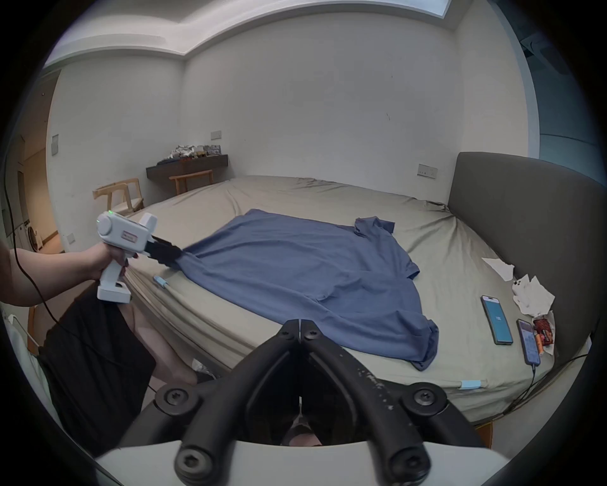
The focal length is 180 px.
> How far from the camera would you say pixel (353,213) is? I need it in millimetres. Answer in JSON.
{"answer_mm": 825}
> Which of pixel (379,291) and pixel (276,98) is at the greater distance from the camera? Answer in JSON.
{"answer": "pixel (276,98)"}
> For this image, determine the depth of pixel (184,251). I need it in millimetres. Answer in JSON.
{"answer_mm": 436}
